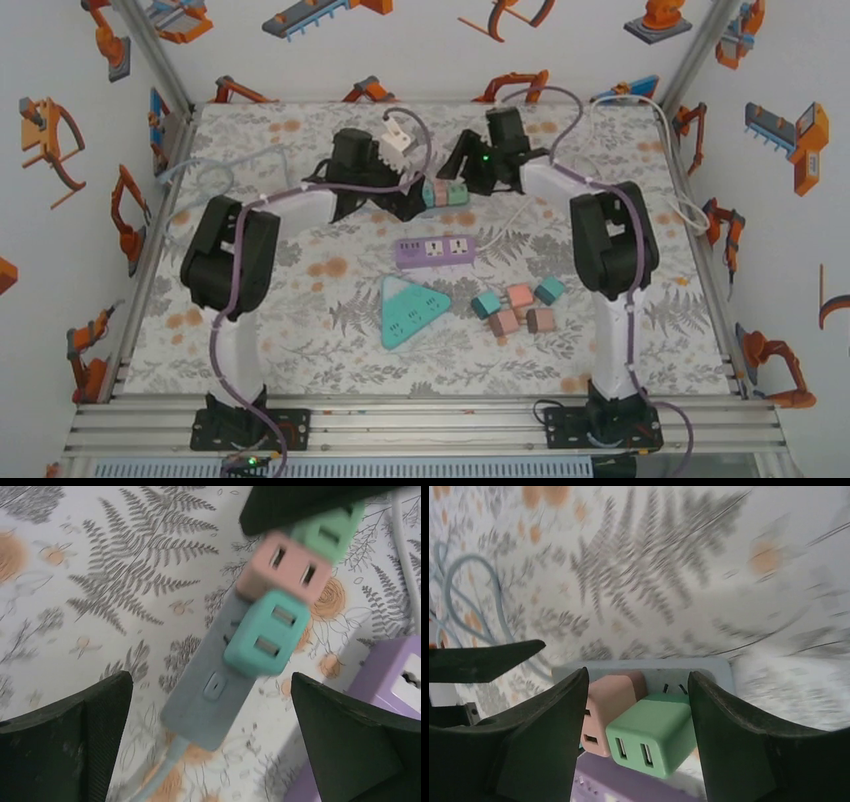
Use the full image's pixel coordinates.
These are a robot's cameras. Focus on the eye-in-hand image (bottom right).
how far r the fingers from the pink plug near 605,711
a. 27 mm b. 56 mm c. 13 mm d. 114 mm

a

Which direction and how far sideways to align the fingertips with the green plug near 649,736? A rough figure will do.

right by 6 mm

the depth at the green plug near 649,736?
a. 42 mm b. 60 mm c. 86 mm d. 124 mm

d

